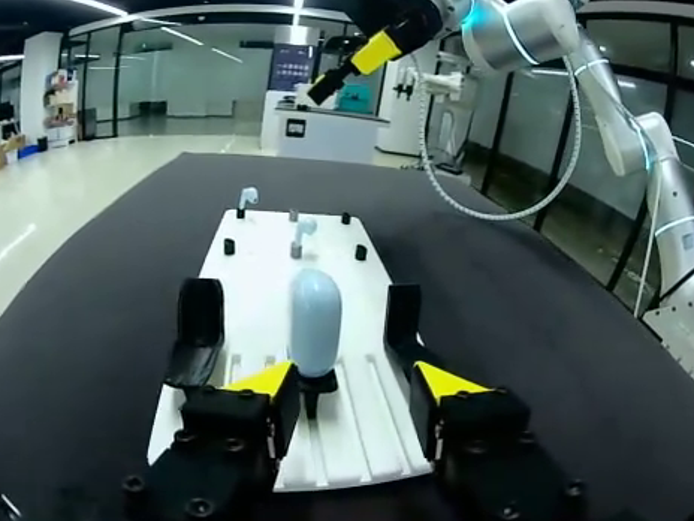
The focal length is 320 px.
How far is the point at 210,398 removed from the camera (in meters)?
0.08

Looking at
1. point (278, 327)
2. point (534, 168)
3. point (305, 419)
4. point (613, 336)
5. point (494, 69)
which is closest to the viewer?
point (305, 419)

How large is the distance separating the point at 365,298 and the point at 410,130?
4.49 meters

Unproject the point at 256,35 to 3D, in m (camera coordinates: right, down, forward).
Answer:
(-1.447, -3.409, 3.782)

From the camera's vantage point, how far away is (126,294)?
0.20 metres

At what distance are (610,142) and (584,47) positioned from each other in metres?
0.23

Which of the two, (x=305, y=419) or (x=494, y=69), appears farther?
(x=494, y=69)

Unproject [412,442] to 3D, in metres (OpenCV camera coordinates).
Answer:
(0.030, 0.089, 0.134)

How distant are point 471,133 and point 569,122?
4.856 feet

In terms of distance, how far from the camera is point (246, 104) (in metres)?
4.24

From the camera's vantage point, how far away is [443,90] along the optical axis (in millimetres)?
2661

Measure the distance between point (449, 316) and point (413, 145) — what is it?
4.50 meters

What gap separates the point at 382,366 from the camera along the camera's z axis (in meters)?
0.18

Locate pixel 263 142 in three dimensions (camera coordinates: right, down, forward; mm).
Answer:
(-1050, -1450, 3648)

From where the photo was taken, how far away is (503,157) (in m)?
3.01

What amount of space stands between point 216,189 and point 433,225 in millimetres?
316

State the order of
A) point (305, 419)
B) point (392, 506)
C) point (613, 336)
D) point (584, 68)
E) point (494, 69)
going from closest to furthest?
point (392, 506) < point (305, 419) < point (613, 336) < point (494, 69) < point (584, 68)

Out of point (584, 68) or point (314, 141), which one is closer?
point (584, 68)

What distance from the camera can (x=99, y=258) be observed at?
0.763ft

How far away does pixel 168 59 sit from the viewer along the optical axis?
368.6 centimetres

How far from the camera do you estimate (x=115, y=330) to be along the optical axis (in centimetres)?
16.8

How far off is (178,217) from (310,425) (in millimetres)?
292

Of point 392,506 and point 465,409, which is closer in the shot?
point 465,409
